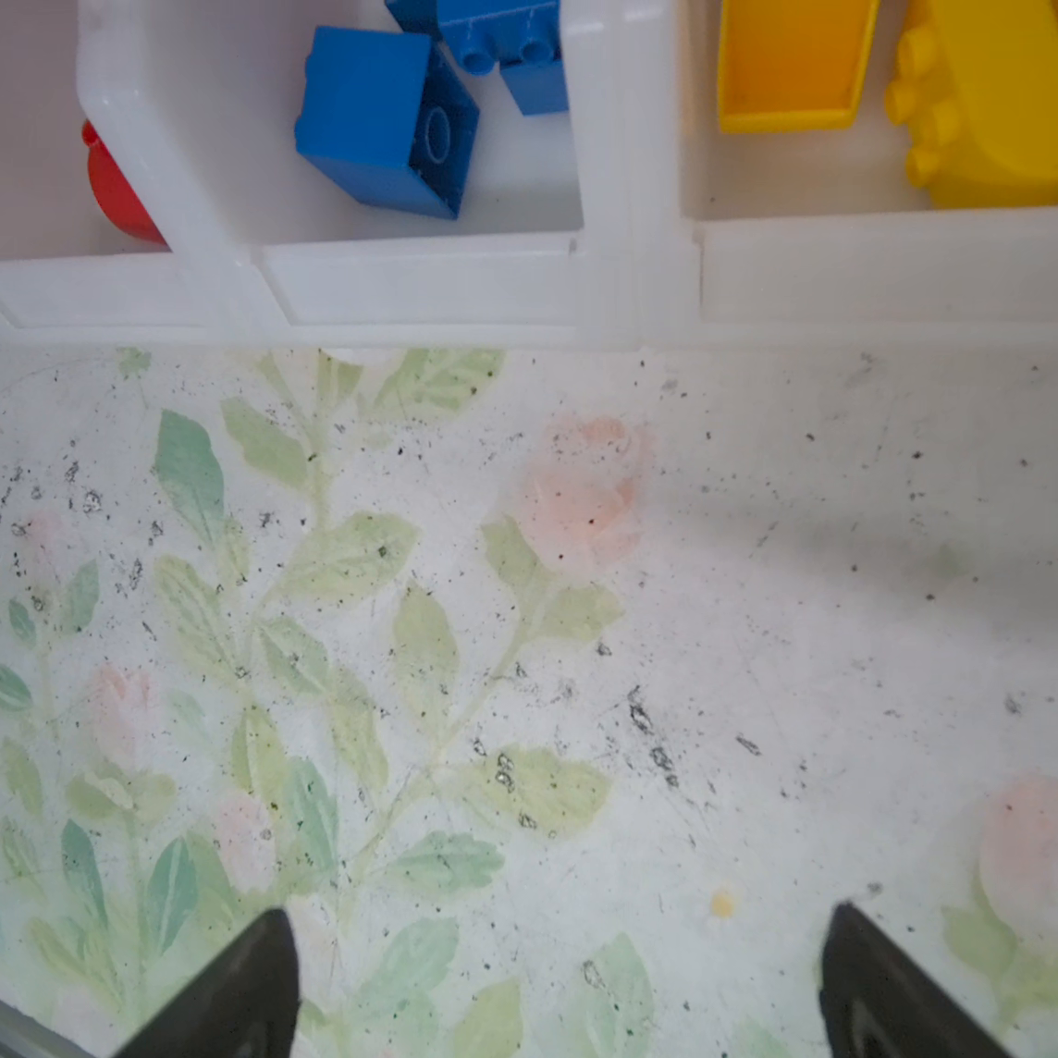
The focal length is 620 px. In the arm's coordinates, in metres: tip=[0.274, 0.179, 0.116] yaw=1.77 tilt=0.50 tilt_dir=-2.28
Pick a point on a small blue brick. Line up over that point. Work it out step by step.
Small blue brick: at (535, 79)
Spot straight below the gripper: (675, 717)
Offset right in the image: about -0.039 m
Offset up in the image: about 0.175 m
Image right, in the arm's axes = (cos(yaw), sin(yaw)) = (cos(1.77), sin(1.77)) = (-0.198, 0.980)
Image up, in the arm's axes = (-sin(yaw), cos(yaw)) = (-0.980, -0.198)
Move = offset right * image right + offset up * image up = -0.039 * (-0.198, 0.980) + 0.175 * (-0.980, -0.198) = (-0.164, -0.073) m
Goal = tip + move = (0.274, 0.179) + (-0.164, -0.073) = (0.110, 0.106) m
Distance to move = sqrt((-0.164)^2 + (-0.073)^2) = 0.180 m
Lined up before the move (within 0.02 m)? 0.180 >= 0.02, so no
